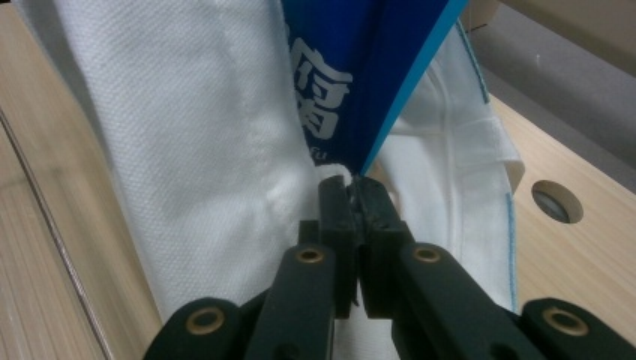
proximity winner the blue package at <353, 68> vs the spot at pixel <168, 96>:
The spot at pixel <168, 96>
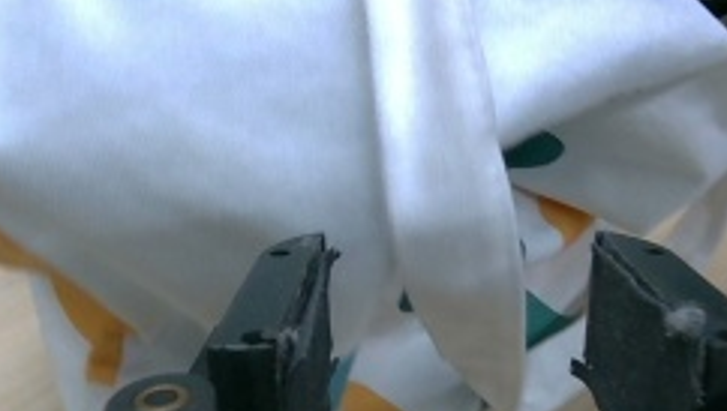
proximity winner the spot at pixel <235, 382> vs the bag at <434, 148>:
The spot at pixel <235, 382>
